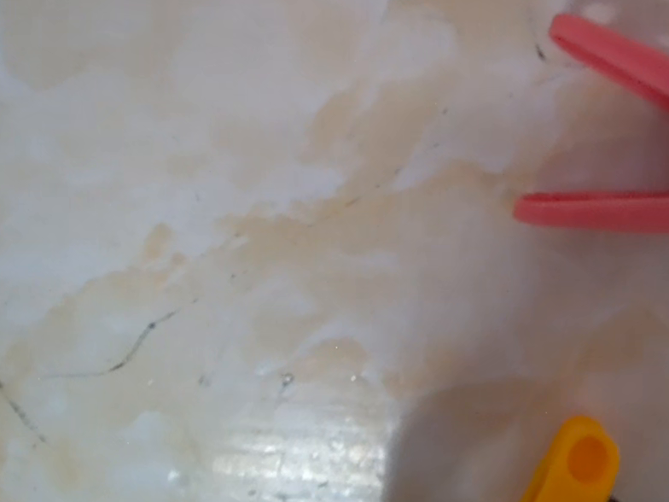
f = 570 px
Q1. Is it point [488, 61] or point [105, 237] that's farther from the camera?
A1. Point [105, 237].

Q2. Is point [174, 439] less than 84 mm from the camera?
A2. No.

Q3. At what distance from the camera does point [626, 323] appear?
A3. 88 mm.

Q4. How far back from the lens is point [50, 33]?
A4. 120 mm.

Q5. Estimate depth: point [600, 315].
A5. 90 mm.

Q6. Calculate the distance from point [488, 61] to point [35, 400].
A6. 106 mm.

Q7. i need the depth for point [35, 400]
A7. 132 mm.

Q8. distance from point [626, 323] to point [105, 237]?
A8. 96 mm.

